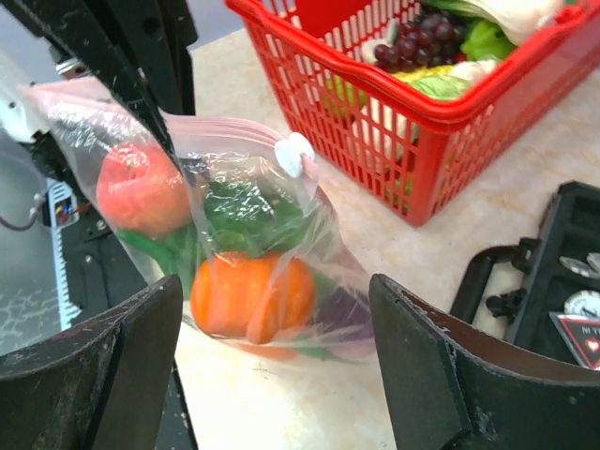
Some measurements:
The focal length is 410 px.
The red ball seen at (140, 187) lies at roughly 24.7 centimeters from the camera.
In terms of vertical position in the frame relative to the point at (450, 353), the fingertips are further up.
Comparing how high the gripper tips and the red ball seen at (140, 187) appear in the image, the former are lower.
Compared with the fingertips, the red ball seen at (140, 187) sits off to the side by 8.5 centimeters to the left.
